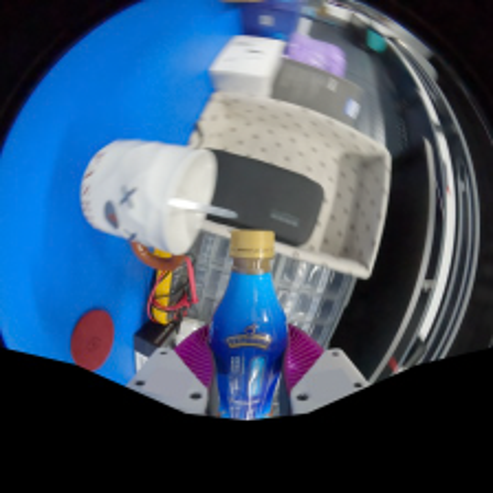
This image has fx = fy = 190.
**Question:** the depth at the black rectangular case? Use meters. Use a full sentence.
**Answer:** From where the picture was taken, the black rectangular case is about 0.271 meters away.

